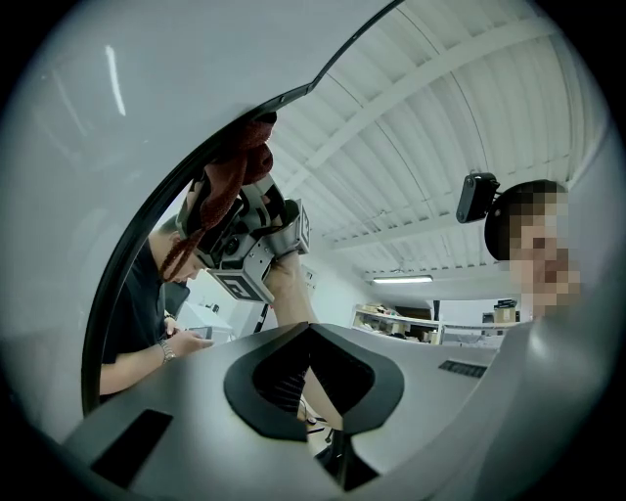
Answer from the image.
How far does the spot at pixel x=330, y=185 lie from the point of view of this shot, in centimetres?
approximately 172.5 centimetres

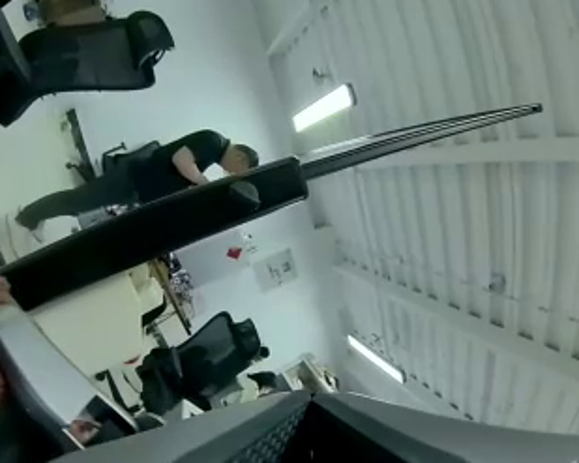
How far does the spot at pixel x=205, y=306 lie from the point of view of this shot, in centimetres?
approximately 377.7 centimetres

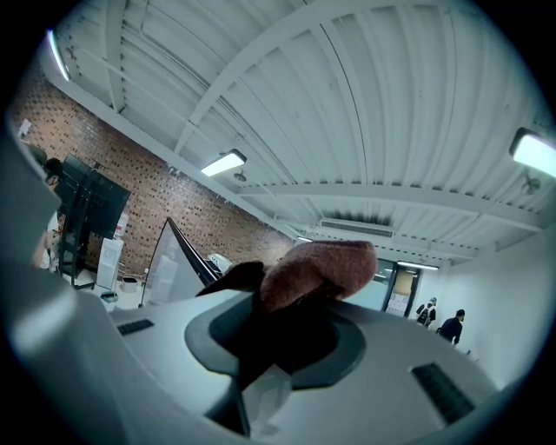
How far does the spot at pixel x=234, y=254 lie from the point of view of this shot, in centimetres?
approximately 348.8 centimetres

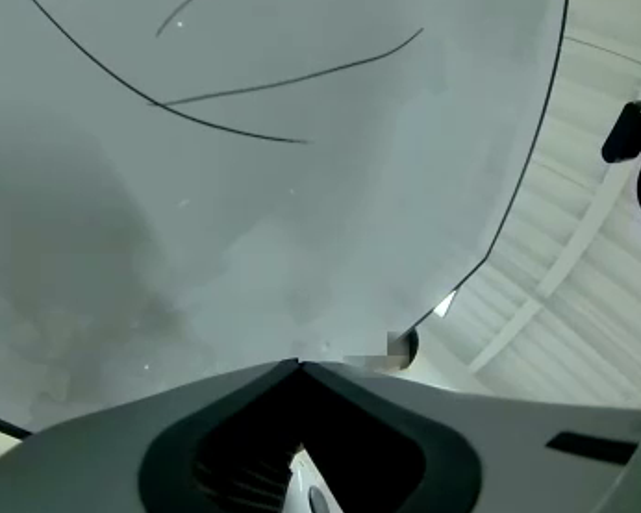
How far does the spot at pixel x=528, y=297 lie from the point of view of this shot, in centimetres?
approximately 185.3 centimetres

